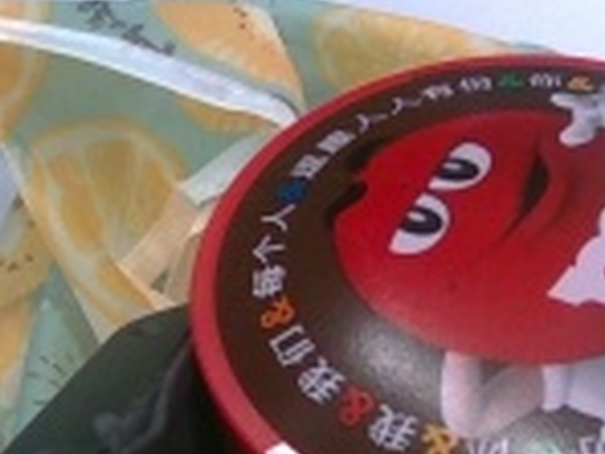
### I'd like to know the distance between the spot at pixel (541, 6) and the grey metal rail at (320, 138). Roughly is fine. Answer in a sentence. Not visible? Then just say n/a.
n/a

### At what distance from the camera does the spot at pixel (566, 439) appear? Roughly is fine. Tell me briefly.
Roughly 67 mm from the viewpoint.

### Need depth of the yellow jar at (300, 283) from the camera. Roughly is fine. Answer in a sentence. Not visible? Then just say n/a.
n/a

### How far is the spot at pixel (586, 439) from me, looking through this camera? Roughly is fine. Tell me briefly.
Close to 67 mm.

